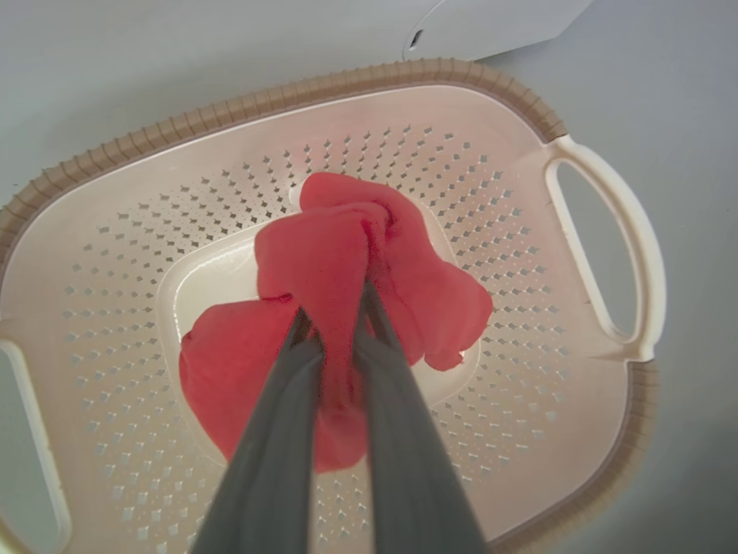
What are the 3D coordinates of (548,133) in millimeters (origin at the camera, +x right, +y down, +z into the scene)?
(102, -82, 217)

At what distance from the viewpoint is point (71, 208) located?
181 mm

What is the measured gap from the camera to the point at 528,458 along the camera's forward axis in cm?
23.2

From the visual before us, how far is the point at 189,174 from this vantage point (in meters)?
0.218

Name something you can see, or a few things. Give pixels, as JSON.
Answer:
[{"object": "red garment", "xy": [321, 255]}]

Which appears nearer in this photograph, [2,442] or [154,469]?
[154,469]

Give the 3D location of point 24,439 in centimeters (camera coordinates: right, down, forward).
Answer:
(-29.9, 14.2, 30.8)

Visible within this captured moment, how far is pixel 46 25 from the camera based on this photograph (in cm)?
14.8

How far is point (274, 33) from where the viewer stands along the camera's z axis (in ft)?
0.664

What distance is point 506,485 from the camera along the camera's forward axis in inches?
8.55

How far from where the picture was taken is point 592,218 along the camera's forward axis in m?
0.368

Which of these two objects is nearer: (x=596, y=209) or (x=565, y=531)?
(x=565, y=531)

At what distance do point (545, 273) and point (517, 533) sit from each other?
0.512 feet

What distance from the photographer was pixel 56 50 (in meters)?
0.163

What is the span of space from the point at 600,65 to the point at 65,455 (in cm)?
52.6

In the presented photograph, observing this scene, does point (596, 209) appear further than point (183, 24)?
Yes

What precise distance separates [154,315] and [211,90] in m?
0.163

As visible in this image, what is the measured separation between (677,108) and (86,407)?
0.562 meters
